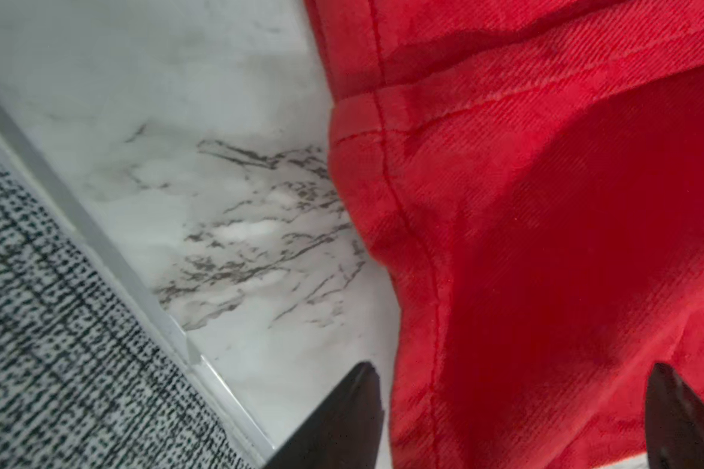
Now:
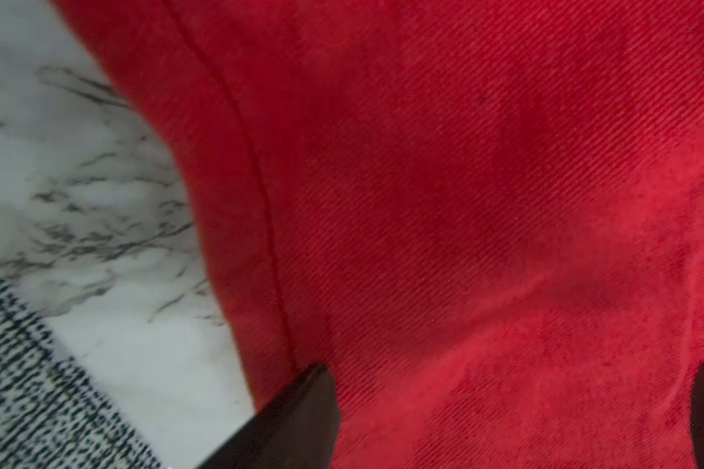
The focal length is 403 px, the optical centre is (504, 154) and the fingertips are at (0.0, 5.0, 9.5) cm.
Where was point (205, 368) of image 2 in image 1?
[310, 362]
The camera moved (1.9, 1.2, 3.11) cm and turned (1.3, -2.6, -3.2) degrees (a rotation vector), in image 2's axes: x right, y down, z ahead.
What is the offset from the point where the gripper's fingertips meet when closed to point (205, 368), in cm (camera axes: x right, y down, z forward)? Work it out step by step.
Same point in image 1: (310, 362)
Lens distortion: small
Corrected for the turn = (310, 362) rotated by (-1.3, 2.6, 3.2) degrees = (319, 359)
Disparity in x = 319 - 205 = 114 px
Pixels from centre = 319 - 504 = -185 px
Depth = (focal length * move right - pixels from centre * move ahead) / disparity = (403 * 1.9 - (-185) * 3.11) / 114 = (765.7 - (-575.35)) / 114 = 1341.05 / 114 = 11.8 cm
Right of the camera ≈ -8.8 cm
Down from the camera ≈ 5.9 cm
From the fingertips = (right, down, depth) - fingertips = (-8.8, 5.9, 11.8) - (0.0, 5.0, 9.5) = (-8.8, 0.9, 2.3) cm
Between the fingers? no
